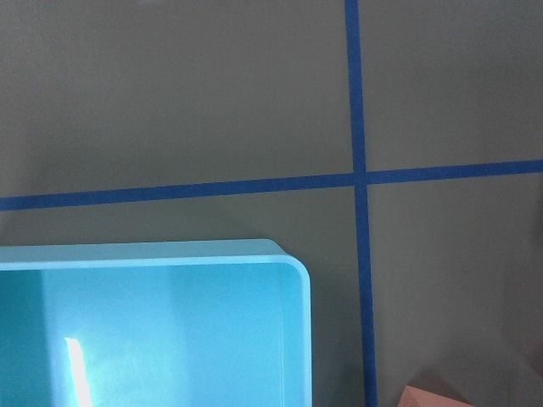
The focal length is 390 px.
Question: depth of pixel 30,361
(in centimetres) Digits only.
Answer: 30

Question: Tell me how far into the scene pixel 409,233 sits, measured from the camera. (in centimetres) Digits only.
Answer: 32

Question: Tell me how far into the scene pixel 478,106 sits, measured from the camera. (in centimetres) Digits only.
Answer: 30

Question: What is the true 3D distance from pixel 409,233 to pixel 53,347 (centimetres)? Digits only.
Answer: 29

